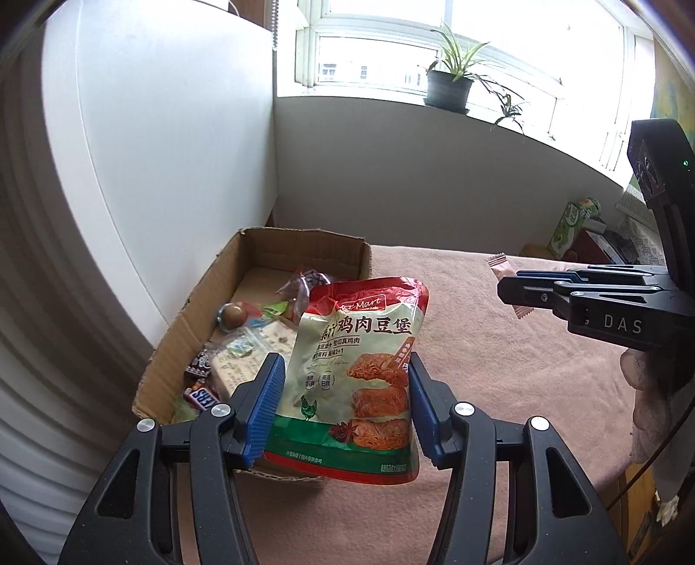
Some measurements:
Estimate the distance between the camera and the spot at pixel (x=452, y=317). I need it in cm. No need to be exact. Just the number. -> 31
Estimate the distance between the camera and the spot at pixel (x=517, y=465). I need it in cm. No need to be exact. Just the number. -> 6
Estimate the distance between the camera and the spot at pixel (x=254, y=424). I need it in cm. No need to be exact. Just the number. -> 8
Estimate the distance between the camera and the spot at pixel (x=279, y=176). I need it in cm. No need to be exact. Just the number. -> 74
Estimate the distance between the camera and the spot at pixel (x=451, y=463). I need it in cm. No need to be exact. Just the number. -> 6
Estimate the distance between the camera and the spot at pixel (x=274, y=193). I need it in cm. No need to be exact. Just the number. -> 74
